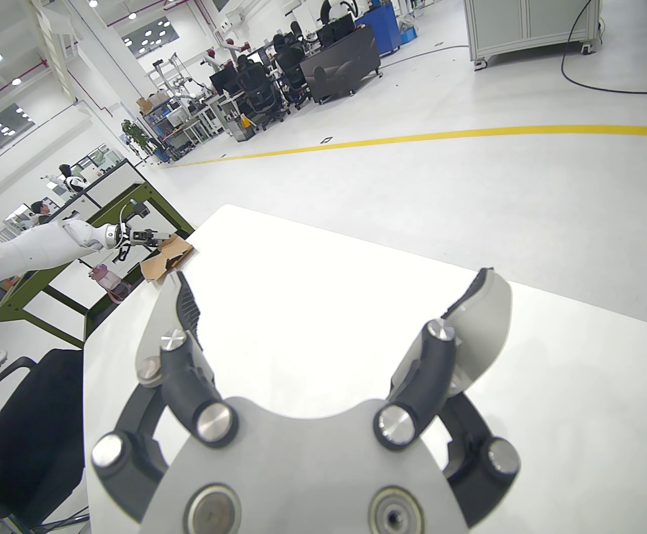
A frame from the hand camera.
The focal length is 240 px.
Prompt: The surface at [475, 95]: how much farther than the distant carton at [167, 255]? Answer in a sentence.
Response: Relative to the distant carton at [167, 255], the surface at [475, 95] is further back by 121 cm.

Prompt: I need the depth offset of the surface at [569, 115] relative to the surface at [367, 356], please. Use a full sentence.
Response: The distance from the camera to the surface at [569, 115] minus the distance to the surface at [367, 356] comes out to 98 cm.

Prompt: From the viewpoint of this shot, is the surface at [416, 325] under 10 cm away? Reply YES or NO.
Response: NO

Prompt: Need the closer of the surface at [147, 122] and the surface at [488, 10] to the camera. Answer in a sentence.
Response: Of the surface at [147, 122] and the surface at [488, 10], nearest the camera position is the surface at [488, 10].

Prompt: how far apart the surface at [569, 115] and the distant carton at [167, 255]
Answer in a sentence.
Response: Measured in 3D, the distance from the surface at [569, 115] to the distant carton at [167, 255] is 218 cm.

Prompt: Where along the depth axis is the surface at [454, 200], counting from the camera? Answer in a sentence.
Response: The range from the camera to the surface at [454, 200] is 124 cm.

